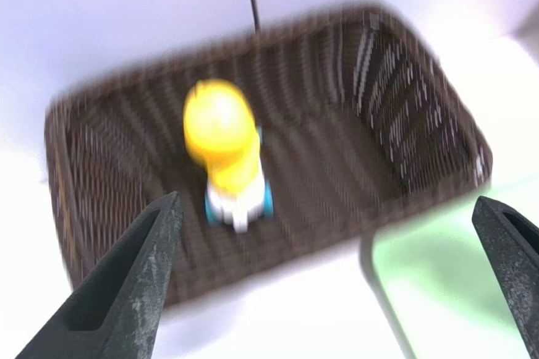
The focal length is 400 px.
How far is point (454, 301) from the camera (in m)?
0.328
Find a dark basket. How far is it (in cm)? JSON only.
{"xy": [376, 151], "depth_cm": 38.6}
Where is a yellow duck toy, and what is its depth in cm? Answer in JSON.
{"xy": [222, 131], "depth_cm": 27.1}
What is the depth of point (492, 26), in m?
0.433
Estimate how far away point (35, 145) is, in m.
0.369
